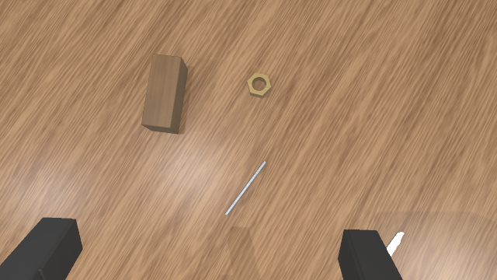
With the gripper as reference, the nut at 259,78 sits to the right.
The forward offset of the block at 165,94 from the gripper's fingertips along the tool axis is 7.6 inches.
